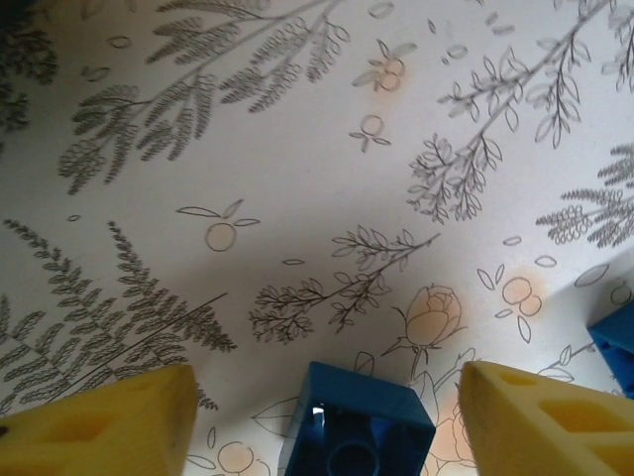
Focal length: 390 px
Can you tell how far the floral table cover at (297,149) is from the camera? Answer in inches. About 4.2 in
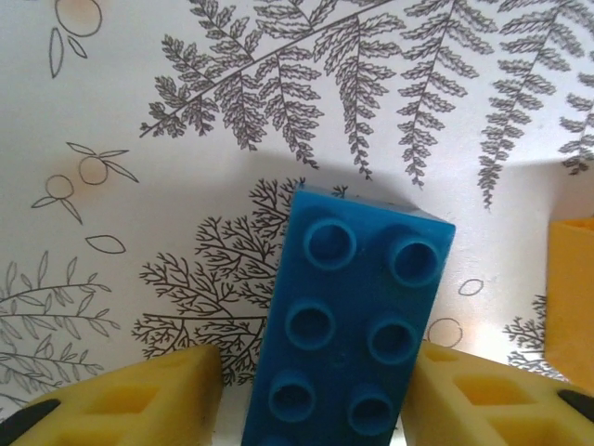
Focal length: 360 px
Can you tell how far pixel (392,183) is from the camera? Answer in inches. About 3.4 in
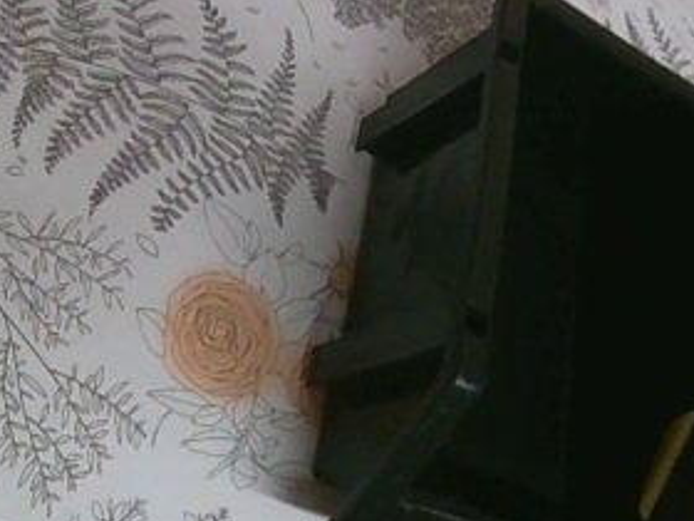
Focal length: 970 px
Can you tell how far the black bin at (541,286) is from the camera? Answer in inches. About 15.2 in
